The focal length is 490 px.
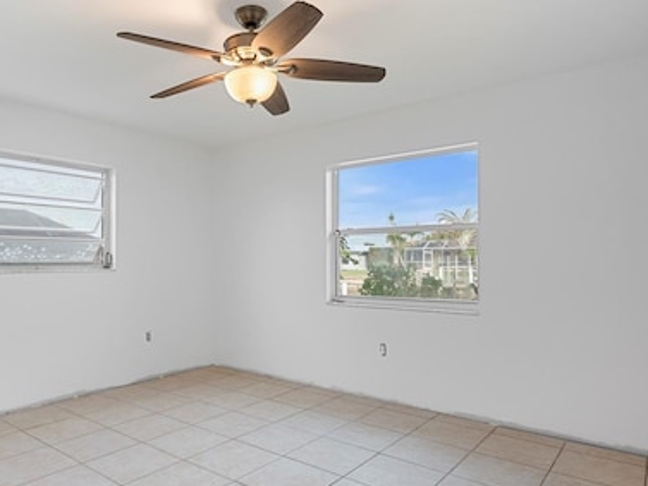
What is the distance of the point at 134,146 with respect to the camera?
4.65m

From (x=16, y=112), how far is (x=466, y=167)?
365 centimetres

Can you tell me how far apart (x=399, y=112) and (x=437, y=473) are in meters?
2.77

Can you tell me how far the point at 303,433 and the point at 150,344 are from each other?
2.11 meters

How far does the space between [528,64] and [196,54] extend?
2231mm

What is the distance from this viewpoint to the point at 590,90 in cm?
345

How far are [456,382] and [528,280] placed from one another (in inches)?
37.3

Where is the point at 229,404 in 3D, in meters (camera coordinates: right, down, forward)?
(-0.80, 1.35, 3.99)

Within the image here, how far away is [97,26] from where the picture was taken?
256 centimetres

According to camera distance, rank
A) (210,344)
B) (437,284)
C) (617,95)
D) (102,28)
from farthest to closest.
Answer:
(210,344), (437,284), (617,95), (102,28)

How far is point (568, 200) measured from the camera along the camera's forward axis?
3.52 metres

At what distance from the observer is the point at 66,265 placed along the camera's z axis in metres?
4.11

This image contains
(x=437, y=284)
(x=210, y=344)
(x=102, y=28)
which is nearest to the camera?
(x=102, y=28)

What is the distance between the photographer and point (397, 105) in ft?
13.8

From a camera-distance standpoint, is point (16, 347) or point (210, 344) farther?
point (210, 344)

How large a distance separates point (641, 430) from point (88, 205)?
452 centimetres

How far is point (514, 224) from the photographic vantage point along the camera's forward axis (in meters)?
3.72

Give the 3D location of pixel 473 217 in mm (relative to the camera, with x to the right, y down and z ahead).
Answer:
(1143, -198, 4022)

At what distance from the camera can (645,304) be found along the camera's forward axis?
3.27 m

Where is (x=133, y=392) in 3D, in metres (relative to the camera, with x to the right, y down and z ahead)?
(-1.76, 1.37, 4.28)

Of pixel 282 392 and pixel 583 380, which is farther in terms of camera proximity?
pixel 282 392

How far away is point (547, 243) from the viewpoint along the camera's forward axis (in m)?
3.59

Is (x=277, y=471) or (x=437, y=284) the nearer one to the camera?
(x=277, y=471)
